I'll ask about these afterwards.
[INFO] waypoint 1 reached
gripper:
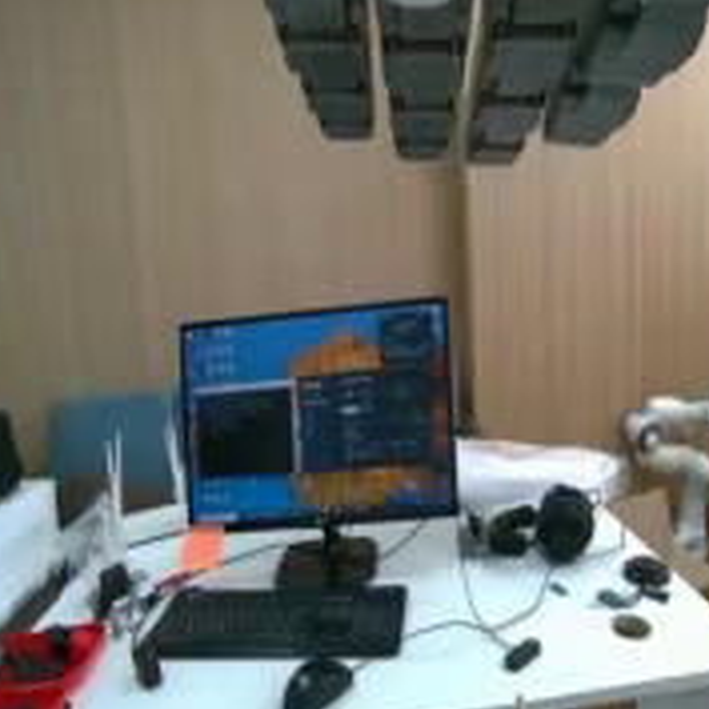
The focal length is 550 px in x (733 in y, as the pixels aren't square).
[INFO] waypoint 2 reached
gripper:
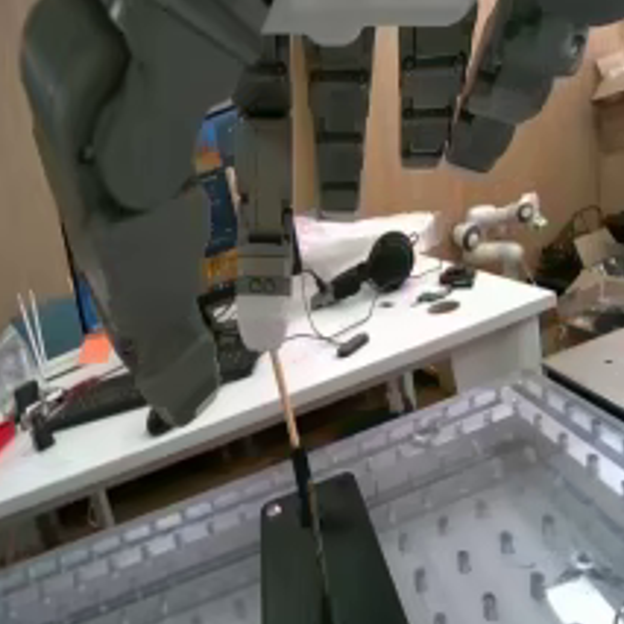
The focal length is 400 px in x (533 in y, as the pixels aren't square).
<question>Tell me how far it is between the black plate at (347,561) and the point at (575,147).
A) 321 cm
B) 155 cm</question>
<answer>A) 321 cm</answer>
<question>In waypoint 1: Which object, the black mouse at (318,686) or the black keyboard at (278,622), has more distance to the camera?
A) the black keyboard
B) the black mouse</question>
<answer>A) the black keyboard</answer>
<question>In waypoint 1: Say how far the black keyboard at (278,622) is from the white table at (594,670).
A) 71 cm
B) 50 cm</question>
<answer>B) 50 cm</answer>
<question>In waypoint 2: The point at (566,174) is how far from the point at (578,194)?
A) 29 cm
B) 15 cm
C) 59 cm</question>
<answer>B) 15 cm</answer>
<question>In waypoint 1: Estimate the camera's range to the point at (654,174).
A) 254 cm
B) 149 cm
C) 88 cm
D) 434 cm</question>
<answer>A) 254 cm</answer>
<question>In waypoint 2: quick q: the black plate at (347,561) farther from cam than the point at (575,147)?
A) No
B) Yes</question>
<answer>A) No</answer>
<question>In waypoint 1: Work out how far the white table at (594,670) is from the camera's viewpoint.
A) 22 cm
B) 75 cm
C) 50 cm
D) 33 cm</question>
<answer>B) 75 cm</answer>
